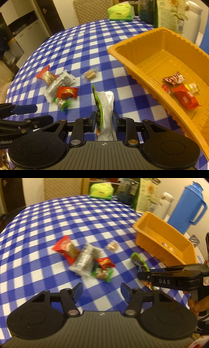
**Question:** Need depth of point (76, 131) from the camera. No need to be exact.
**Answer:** Approximately 7 cm

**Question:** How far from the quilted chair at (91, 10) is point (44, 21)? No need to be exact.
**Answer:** Approximately 247 cm

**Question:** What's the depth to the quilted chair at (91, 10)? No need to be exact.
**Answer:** Approximately 80 cm

